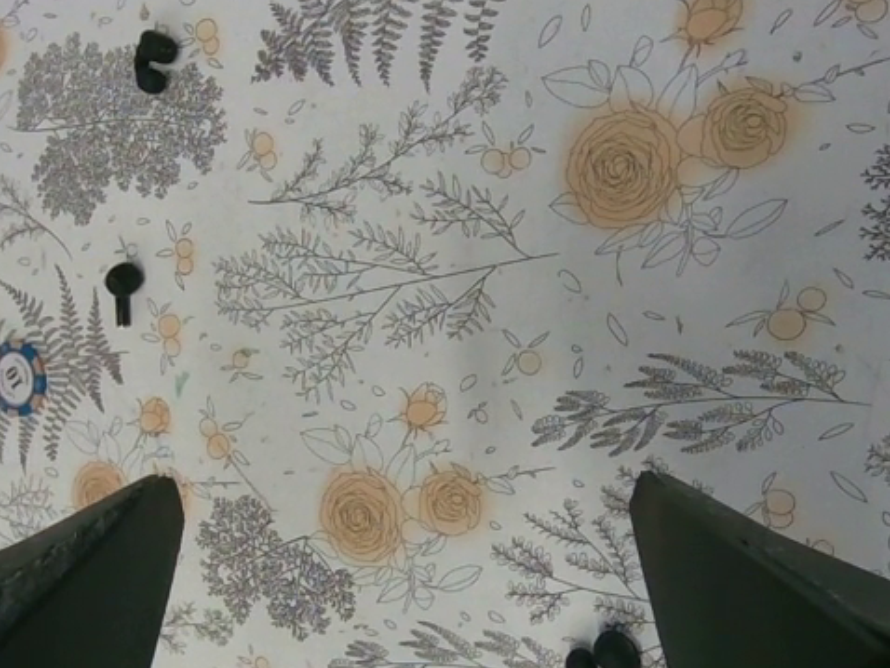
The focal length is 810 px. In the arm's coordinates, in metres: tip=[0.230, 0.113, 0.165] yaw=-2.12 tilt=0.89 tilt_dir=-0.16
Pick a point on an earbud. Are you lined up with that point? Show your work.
Earbud: at (617, 661)
Going straight down, the gripper lands at: (600, 410)
Offset right in the picture ≈ 0.008 m
Offset up in the picture ≈ -0.091 m
Picture right, in the arm's axes = (cos(yaw), sin(yaw)) = (cos(-2.12), sin(-2.12)) = (-0.522, -0.853)
Picture up, in the arm's axes = (-sin(yaw), cos(yaw)) = (0.853, -0.522)
Move = offset right · picture right + offset up · picture up = 0.008 · (-0.522, -0.853) + (-0.091) · (0.853, -0.522) = (-0.082, 0.041) m
New position = tip + move = (0.230, 0.113) + (-0.082, 0.041) = (0.148, 0.154) m
Length of the move = √((-0.082)² + 0.041²) = 0.092 m
Lined up (within 0.02 m)? 0.092 ≥ 0.02, so no
